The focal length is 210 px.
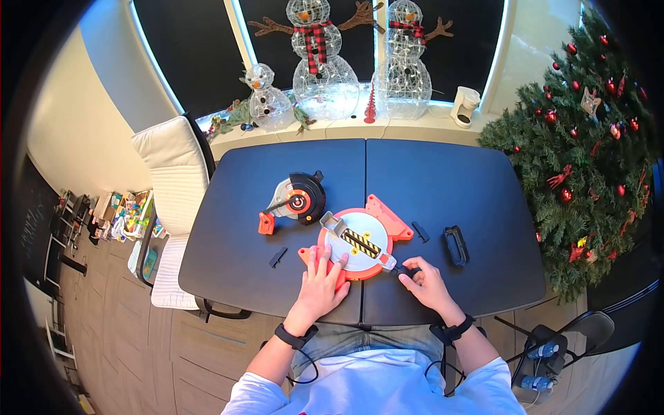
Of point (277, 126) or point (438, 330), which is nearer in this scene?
point (438, 330)

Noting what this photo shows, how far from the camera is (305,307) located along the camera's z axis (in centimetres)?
38.9

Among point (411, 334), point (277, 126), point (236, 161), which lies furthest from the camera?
point (277, 126)

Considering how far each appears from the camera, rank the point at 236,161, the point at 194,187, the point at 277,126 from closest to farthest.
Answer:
the point at 236,161 < the point at 194,187 < the point at 277,126

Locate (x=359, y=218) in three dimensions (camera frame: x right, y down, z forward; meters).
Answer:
(0.042, 0.017, 0.523)

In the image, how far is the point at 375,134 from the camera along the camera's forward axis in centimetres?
131.4

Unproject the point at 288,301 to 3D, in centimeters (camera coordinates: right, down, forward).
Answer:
(-13.5, 22.4, 48.8)

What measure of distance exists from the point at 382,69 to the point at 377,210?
102.7 cm

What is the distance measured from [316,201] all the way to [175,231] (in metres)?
0.945

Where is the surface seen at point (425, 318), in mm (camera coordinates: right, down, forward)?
(196, 251, 431)

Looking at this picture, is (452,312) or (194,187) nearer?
(452,312)

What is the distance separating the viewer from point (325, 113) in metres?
1.259

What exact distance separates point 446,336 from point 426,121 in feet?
4.230

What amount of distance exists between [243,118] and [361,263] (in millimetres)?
1361

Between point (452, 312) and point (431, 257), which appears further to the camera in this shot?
point (431, 257)

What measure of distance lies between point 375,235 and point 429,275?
0.525 ft

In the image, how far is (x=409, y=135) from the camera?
129.8 centimetres

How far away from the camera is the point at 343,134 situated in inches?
52.37

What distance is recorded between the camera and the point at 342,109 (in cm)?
125.1

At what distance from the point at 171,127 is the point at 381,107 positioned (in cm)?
117.2

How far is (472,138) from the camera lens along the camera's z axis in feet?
3.474

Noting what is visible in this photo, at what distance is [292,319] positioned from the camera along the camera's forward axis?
37.7 cm

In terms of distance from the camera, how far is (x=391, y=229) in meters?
0.504
